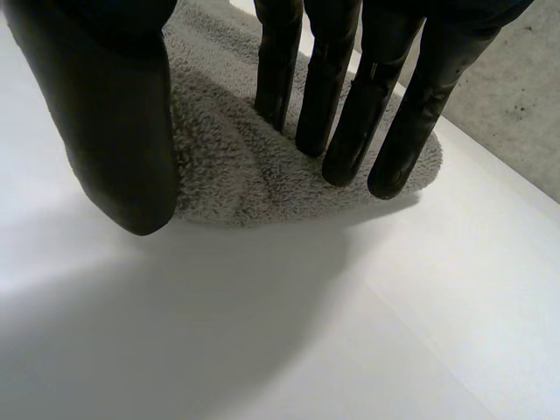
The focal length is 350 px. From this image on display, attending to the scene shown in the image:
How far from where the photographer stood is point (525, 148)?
21.52 inches

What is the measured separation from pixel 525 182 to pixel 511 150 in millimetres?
62

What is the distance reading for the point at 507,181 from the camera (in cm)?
49.4

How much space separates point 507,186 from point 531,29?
246 millimetres

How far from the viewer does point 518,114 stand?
54.3cm

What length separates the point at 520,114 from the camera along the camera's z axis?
542mm

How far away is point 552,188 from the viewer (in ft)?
1.757

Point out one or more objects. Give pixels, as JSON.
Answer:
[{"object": "towel", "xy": [236, 166]}]

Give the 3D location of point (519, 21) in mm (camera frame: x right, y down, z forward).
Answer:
(368, -282, 519)

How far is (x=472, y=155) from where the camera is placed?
1.682ft

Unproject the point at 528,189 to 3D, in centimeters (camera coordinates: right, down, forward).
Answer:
(37.4, -2.6, 50.9)

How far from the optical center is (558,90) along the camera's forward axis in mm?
508

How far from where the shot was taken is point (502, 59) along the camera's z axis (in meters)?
0.541
